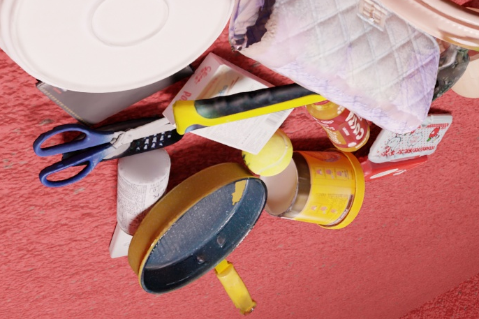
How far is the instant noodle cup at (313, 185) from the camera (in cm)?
92.2
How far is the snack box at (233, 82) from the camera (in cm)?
72.4
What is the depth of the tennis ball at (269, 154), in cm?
82.4
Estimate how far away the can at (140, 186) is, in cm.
77.8
